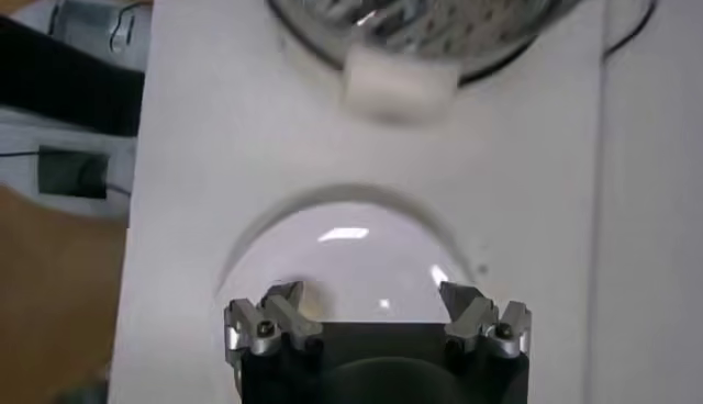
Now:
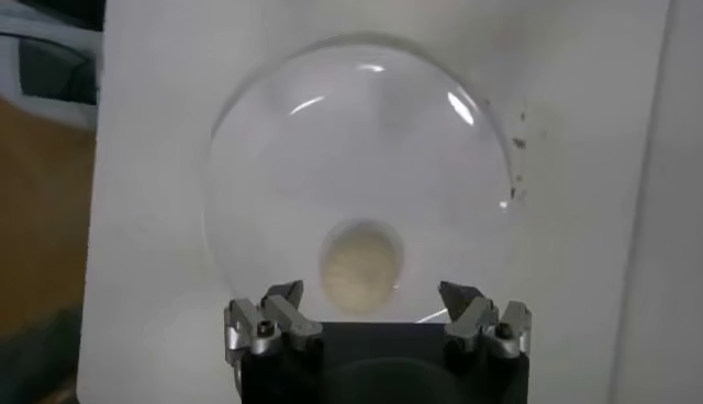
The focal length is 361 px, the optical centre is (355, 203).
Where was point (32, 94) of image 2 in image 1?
[47, 193]
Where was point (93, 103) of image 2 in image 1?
[104, 197]
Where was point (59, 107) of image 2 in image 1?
[71, 202]
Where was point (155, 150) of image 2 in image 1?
[172, 291]
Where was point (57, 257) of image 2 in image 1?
[57, 339]
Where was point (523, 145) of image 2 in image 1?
[485, 270]
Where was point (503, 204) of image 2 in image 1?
hidden
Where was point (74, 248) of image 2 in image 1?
[74, 329]
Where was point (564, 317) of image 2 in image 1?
out of view
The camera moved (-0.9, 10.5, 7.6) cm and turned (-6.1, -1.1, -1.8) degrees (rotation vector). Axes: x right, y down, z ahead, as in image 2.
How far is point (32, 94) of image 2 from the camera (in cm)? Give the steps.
Same point in image 1: (47, 193)
Lens distortion: small
Corrected for the turn = (47, 193) rotated by (6.1, 1.1, 1.8) degrees = (57, 145)
Disparity in y = 145 − 94 = 51 px
Pixels from centre = 145 − 203 = -58 px
Depth = (focal length × move down − pixels from centre × move ahead) ÷ disparity = (361 × 10.5 − (-58) × 7.6) ÷ 51 = (3790.5 − (-440.8)) ÷ 51 = 4231.3 ÷ 51 = 83.0 cm
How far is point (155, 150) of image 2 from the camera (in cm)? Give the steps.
Same point in image 1: (172, 291)
Lens distortion: small
Corrected for the turn = (172, 291) rotated by (6.1, 1.1, 1.8) degrees = (182, 245)
Disparity in y = 245 − 150 = 95 px
Pixels from centre = 245 − 203 = 42 px
Depth = (focal length × move down − pixels from centre × move ahead) ÷ disparity = (361 × 10.5 − 42 × 7.6) ÷ 95 = (3790.5 − 319.2) ÷ 95 = 3471.3 ÷ 95 = 36.5 cm
